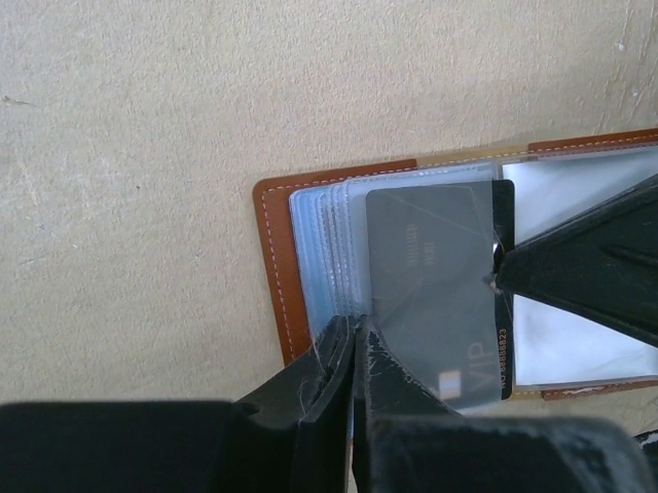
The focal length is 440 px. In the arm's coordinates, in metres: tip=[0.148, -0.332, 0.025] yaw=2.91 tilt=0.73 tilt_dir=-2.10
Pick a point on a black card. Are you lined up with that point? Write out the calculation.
Black card: at (440, 226)
Going straight down, the gripper lands at: (346, 312)
Offset right in the picture ~ 0.030 m
Offset up in the picture ~ 0.033 m
Picture right, in the arm's axes = (cos(yaw), sin(yaw)) = (cos(2.91), sin(2.91)) = (-0.973, 0.230)
Picture up, in the arm's axes = (-sin(yaw), cos(yaw)) = (-0.230, -0.973)
Move = offset right * picture right + offset up * picture up = 0.030 * (-0.973, 0.230) + 0.033 * (-0.230, -0.973) = (-0.037, -0.025) m
Target = tip + move = (0.148, -0.332) + (-0.037, -0.025) = (0.111, -0.357) m
Distance to move = sqrt((-0.037)**2 + (-0.025)**2) = 0.045 m
Lined up (within 0.02 m)? 0.045 >= 0.02, so no
